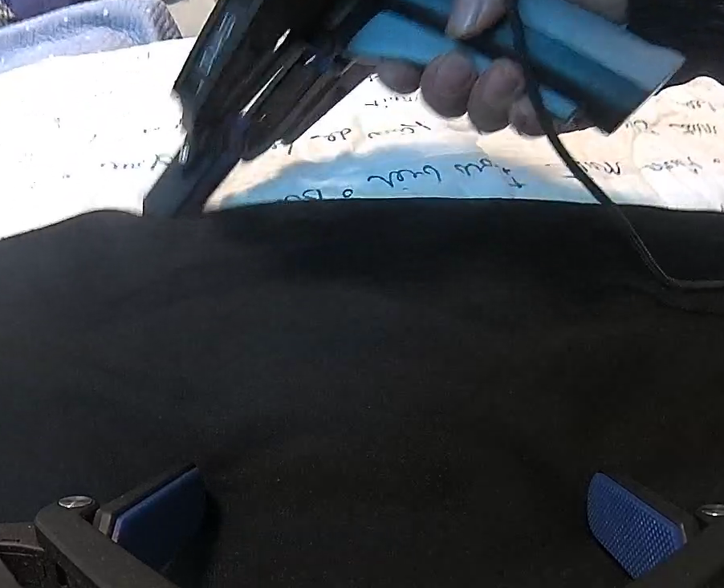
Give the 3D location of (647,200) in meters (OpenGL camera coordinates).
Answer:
(0.140, 0.048, -0.270)

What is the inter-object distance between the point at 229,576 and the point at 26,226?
21.8 cm

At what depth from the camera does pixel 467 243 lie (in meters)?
0.23

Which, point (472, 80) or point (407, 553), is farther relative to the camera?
point (472, 80)

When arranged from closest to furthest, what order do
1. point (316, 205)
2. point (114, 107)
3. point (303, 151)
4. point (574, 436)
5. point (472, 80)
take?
point (574, 436) < point (472, 80) < point (316, 205) < point (303, 151) < point (114, 107)

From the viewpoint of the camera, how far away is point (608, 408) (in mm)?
161

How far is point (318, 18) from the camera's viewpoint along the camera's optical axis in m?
0.19

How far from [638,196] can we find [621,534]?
0.21 meters

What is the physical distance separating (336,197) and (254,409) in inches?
4.81

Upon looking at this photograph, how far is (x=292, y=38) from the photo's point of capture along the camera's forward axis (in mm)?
195

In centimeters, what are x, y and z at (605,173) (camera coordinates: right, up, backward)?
(12.8, 6.5, -29.5)

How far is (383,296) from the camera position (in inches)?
7.97

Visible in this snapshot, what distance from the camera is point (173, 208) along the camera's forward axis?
0.802 ft

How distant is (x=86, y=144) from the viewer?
1.154 ft

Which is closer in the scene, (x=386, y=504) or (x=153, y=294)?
(x=386, y=504)

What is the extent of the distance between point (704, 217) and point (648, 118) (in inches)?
6.37

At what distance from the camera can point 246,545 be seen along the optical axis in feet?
0.43
